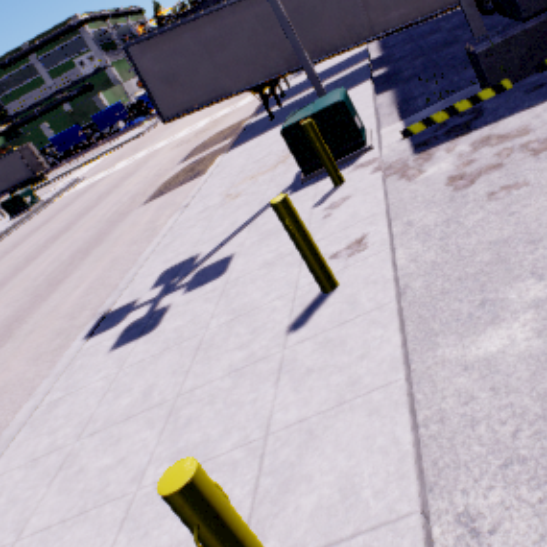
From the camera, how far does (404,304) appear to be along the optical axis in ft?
19.8

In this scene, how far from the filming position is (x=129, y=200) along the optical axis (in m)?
23.1

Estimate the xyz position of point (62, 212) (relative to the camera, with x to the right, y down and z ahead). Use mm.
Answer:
(-9621, -3015, 30855)

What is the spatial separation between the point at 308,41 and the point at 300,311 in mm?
15000

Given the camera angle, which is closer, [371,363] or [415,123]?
[371,363]

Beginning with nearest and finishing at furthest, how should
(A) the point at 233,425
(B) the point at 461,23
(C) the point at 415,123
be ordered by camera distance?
(A) the point at 233,425 < (C) the point at 415,123 < (B) the point at 461,23

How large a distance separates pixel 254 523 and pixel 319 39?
17.8 meters

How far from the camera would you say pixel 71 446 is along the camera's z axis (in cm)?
705

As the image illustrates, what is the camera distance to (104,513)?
5564 mm

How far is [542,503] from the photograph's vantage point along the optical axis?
3.34 m

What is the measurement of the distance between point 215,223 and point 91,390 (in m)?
4.92

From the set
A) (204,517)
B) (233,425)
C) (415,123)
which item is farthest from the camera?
(415,123)

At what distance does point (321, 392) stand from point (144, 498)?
1.65 m

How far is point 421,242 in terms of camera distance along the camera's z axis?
6.99 metres

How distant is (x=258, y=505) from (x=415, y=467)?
1.21 metres

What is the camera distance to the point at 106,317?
34.7ft

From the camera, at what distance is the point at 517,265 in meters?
5.47

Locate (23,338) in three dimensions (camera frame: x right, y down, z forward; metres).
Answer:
(-4.80, 1.23, 13.34)

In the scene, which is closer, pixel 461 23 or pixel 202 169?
pixel 202 169

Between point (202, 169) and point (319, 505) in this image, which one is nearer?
point (319, 505)

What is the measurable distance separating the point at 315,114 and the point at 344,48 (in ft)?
31.7

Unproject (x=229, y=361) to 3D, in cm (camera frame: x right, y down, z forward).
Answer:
(-41, 91, 672)

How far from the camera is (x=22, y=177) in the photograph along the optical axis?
60.1 metres
